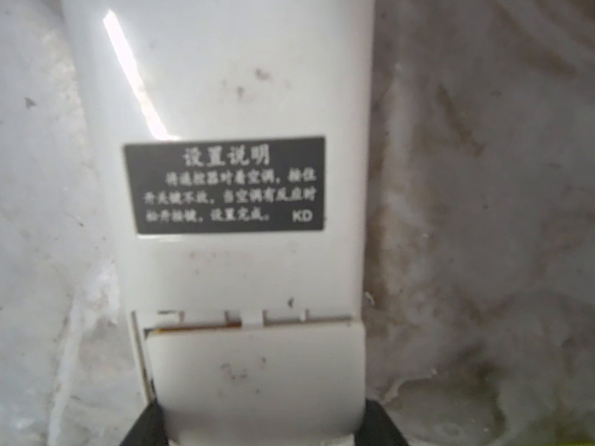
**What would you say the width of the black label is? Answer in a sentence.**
The width across the black label works out to 0.016 metres.

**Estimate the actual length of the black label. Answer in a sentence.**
Measured end to end, the black label is approximately 0.035 metres.

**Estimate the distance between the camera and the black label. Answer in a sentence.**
As far as I can tell, the black label is 0.067 metres from the camera.

